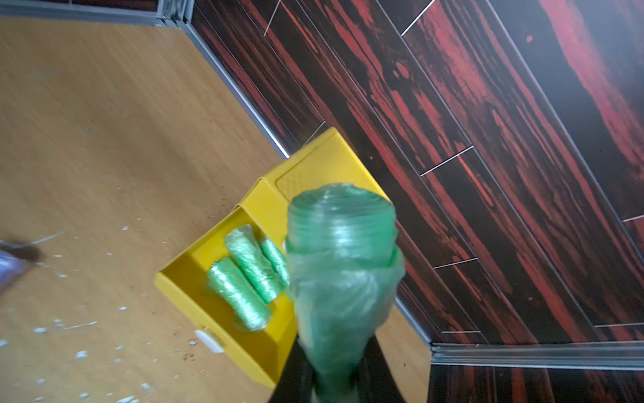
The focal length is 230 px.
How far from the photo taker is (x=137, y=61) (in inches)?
18.21

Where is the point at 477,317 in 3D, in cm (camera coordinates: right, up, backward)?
(40.5, -29.4, -60.4)

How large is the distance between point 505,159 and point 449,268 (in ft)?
0.929

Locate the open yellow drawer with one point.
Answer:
(181,279)

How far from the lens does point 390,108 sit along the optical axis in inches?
18.16

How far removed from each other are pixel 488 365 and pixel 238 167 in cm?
81.7

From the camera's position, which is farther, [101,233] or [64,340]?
[101,233]

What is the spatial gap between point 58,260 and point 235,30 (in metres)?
0.553

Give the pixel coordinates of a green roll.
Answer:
(342,244)

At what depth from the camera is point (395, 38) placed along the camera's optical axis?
0.404m

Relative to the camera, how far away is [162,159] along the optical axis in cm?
41.8

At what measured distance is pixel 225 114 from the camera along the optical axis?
0.556 meters

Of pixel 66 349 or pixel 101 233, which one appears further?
pixel 101 233

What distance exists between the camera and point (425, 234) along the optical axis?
0.557 metres

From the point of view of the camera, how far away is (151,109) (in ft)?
1.448

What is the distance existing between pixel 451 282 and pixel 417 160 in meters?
0.327

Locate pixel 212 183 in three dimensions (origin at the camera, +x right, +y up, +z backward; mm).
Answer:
(-233, 32, -463)

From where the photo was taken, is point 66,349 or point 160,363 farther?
point 160,363

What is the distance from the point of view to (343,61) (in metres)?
0.469
